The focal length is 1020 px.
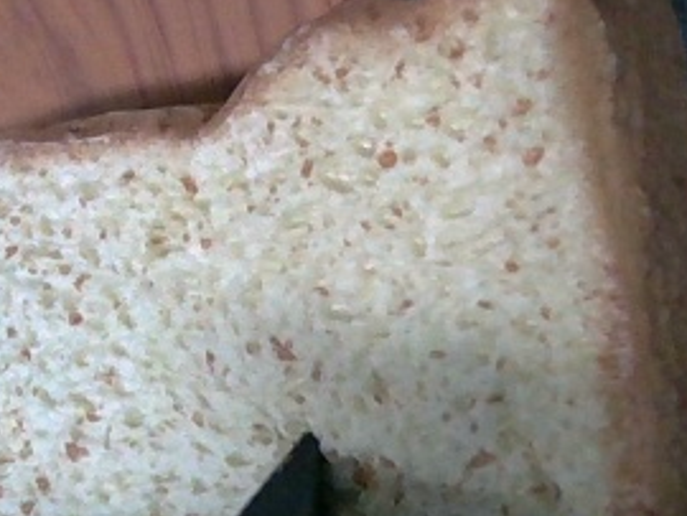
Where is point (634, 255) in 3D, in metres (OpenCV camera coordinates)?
(0.022, 0.000, 0.076)

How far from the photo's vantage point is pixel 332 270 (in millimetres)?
90

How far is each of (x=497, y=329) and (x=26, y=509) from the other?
0.06 meters

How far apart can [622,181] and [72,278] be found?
58 mm

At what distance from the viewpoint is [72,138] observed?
0.11 meters

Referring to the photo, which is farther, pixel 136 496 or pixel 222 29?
pixel 222 29

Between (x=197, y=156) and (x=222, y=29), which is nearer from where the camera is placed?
(x=197, y=156)

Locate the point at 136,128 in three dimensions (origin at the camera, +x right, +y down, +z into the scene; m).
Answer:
(-0.021, -0.013, 0.102)

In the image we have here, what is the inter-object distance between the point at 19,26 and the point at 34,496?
0.211ft

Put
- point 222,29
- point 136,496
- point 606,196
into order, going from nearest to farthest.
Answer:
point 606,196 < point 136,496 < point 222,29

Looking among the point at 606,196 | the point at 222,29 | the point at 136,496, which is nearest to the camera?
the point at 606,196

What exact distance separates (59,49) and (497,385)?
8.3 cm

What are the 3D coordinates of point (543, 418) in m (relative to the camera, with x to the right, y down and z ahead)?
(0.016, 0.013, 0.080)

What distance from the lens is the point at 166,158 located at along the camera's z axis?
0.10 meters

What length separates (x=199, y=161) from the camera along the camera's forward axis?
96 mm

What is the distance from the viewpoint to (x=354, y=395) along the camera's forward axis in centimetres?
9.0

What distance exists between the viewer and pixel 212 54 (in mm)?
127

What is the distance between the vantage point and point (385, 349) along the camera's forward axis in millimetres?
88

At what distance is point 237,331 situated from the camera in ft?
0.31

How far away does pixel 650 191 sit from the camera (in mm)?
77

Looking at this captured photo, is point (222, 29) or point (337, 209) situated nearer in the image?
point (337, 209)

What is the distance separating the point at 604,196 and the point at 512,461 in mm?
23

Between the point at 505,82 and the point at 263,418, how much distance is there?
0.127ft
